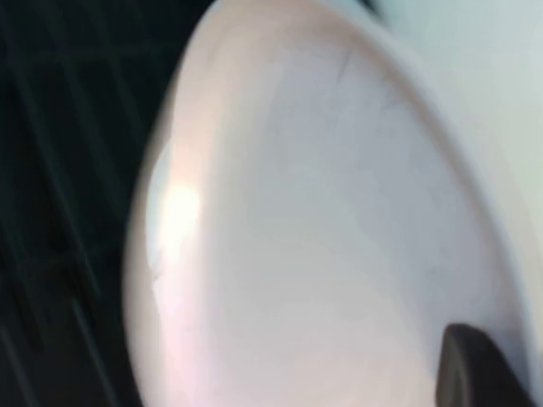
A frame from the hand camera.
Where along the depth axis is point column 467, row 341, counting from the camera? 10.4 centimetres
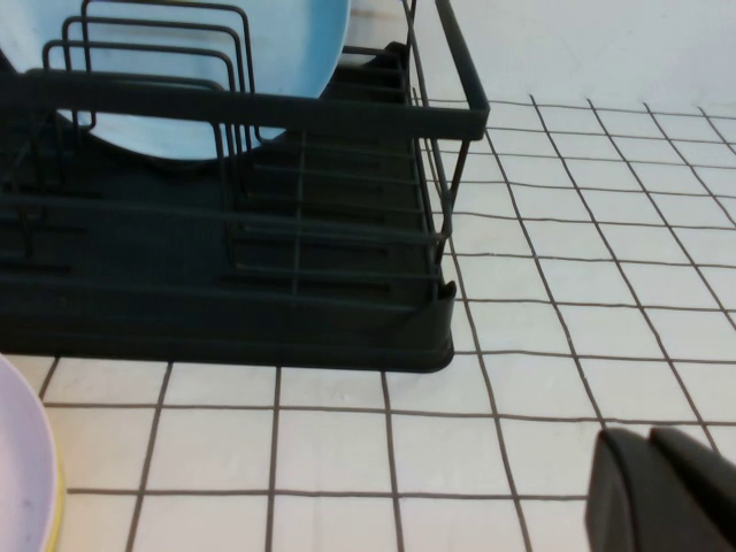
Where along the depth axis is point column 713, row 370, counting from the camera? 38.3 centimetres
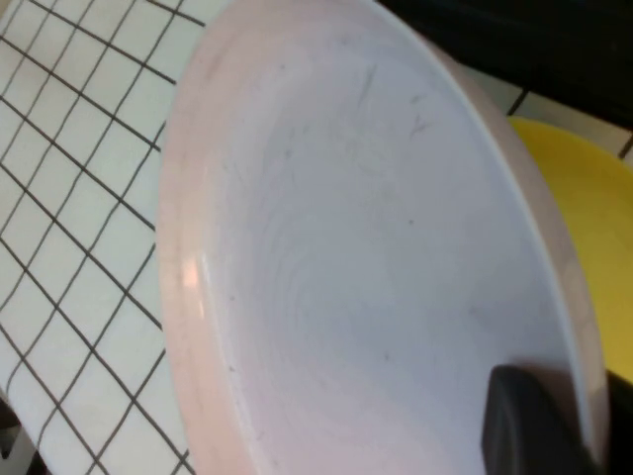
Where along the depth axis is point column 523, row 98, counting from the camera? 29.0 centimetres
